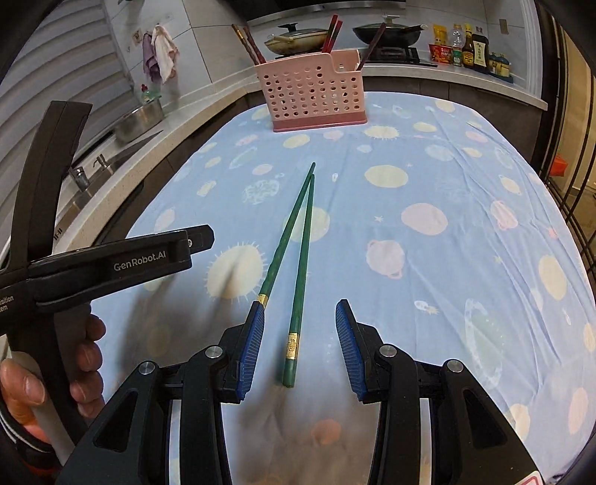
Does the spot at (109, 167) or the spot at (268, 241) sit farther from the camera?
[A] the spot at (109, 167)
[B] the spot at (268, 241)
[A]
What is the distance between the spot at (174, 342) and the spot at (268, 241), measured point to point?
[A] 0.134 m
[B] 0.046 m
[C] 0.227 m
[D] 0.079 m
[A]
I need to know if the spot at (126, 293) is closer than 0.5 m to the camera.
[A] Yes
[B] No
[A]
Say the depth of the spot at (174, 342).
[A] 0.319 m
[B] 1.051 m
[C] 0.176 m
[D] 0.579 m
[C]
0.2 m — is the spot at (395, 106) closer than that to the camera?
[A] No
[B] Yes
[A]
